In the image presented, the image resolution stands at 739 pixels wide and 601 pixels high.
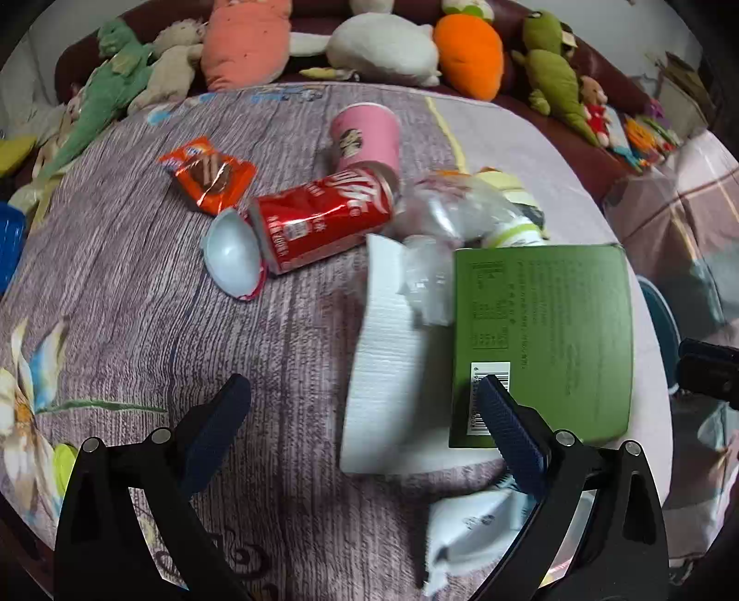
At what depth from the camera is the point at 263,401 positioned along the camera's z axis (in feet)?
0.502

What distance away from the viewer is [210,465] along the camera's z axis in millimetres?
66

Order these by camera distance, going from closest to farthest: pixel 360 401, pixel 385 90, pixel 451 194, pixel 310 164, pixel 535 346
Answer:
pixel 535 346
pixel 360 401
pixel 451 194
pixel 310 164
pixel 385 90

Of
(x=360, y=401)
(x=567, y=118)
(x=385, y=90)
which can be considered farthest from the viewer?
(x=567, y=118)

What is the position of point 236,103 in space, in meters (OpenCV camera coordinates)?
(-0.202, -0.319, 0.344)

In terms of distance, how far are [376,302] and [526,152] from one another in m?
0.396

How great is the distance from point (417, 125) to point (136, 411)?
1.446 ft

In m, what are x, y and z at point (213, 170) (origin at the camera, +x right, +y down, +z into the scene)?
(-0.133, -0.117, 0.210)

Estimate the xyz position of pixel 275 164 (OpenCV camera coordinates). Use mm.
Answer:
(-92, -144, 267)

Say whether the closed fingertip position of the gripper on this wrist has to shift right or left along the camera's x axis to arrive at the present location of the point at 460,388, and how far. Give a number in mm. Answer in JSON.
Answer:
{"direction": "right", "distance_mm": 44}

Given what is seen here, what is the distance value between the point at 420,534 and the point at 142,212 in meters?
0.369

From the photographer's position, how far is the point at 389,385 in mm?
147

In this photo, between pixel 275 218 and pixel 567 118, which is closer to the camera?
pixel 275 218

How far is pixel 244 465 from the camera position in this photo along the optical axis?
132mm

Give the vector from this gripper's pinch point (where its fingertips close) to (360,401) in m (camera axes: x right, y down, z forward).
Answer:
(-0.001, 0.019, 0.013)

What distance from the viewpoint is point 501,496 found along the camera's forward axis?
0.366 feet

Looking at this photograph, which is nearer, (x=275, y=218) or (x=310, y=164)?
(x=275, y=218)

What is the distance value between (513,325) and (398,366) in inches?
2.52

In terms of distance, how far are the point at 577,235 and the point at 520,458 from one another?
31.6 centimetres

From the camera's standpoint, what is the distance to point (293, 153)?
0.279 meters

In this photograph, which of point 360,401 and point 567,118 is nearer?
point 360,401

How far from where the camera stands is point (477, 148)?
0.321 m

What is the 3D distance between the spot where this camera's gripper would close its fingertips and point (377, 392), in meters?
0.022

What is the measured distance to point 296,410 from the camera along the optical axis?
154mm

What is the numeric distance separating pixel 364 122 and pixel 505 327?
0.683 feet

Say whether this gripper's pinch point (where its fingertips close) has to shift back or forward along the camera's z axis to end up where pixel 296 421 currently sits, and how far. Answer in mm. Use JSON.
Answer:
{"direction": "forward", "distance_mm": 20}

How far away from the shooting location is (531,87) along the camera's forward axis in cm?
64.6
